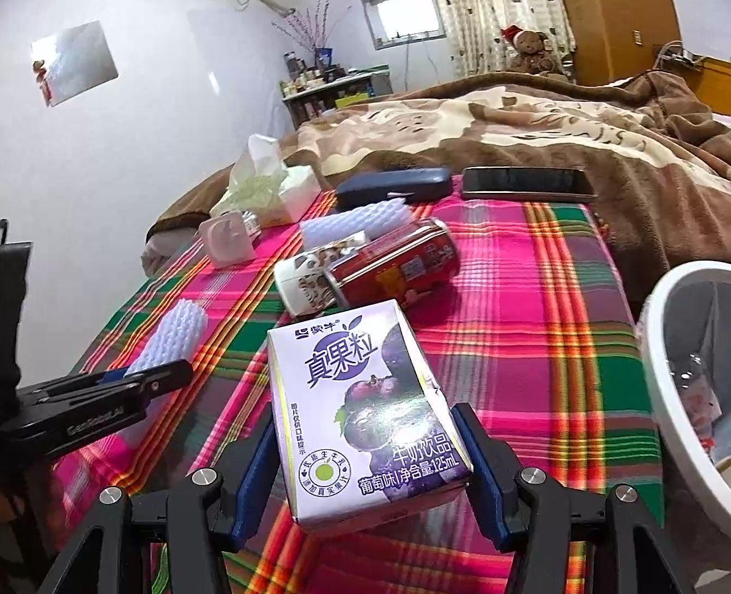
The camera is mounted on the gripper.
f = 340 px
Q1. Give a pixel on a brown blanket, and its distance along the optical axis in metres.
A1. x=563, y=121, 0.681 m

Q2. I need to know if the phone is closer than 0.61 m to the camera.
A2. Yes

Q3. What's the camera's distance to the paper cup?
A3. Somewhere near 0.257 m.

